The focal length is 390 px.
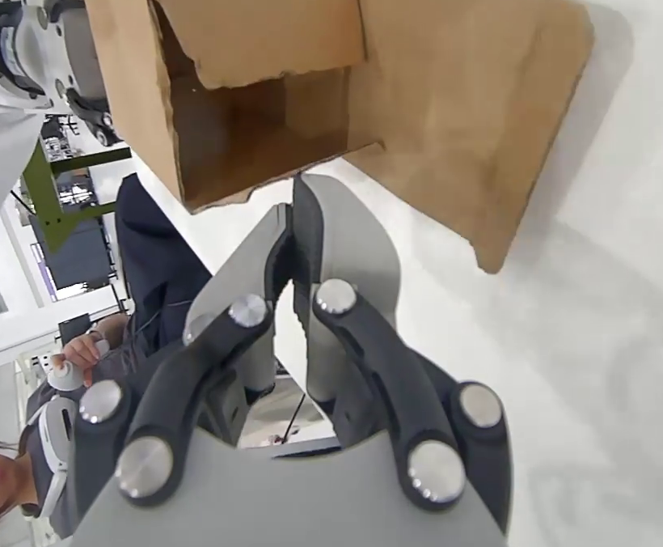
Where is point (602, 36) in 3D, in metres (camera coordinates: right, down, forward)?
(0.068, -0.058, 0.086)

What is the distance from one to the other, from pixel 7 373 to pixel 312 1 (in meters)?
7.428

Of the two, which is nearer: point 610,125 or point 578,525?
point 610,125

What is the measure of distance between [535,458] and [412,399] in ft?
0.416

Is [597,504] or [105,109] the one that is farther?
[105,109]

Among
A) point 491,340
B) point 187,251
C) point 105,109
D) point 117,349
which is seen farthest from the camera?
point 117,349

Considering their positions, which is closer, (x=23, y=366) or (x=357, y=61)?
(x=357, y=61)

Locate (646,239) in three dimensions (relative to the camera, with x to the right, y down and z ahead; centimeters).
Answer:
(8.2, -0.8, 10.1)

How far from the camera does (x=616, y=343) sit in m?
0.120

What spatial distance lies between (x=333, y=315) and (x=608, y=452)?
0.119 m

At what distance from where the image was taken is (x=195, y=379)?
0.244 feet

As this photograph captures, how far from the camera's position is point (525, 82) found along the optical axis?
0.322ft

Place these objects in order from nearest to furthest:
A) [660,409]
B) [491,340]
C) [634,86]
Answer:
[634,86], [660,409], [491,340]

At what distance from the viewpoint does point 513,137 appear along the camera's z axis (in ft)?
0.352

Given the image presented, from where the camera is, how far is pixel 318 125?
0.167 m

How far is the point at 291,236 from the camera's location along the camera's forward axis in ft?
0.375

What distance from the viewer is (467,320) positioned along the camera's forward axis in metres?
0.166

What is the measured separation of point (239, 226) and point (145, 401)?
27.7cm

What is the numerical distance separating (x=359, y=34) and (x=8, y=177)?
37.7cm

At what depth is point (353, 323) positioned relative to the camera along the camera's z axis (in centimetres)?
8.3

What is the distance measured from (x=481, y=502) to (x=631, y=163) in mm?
89

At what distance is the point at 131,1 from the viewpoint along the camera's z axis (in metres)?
0.102

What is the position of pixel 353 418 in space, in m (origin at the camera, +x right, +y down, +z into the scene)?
(0.004, 0.031, 0.090)
